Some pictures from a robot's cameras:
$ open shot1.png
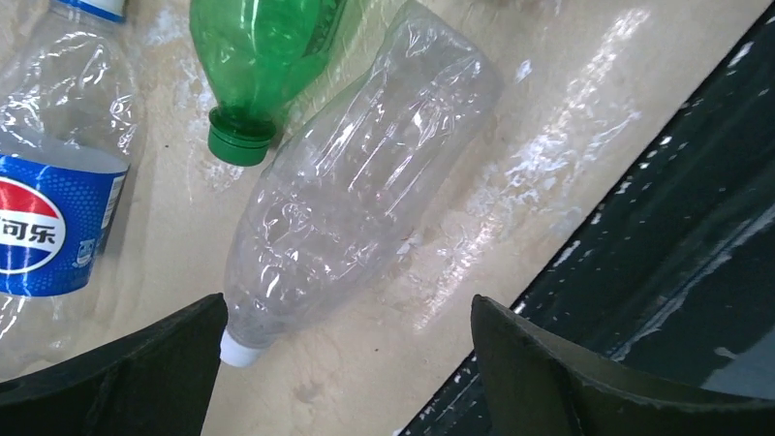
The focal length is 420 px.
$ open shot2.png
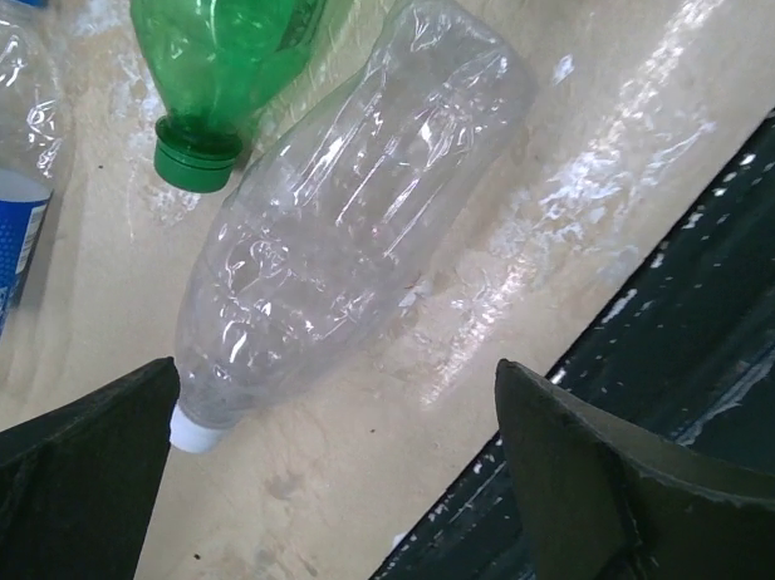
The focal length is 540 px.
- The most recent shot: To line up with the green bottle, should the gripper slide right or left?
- Left.
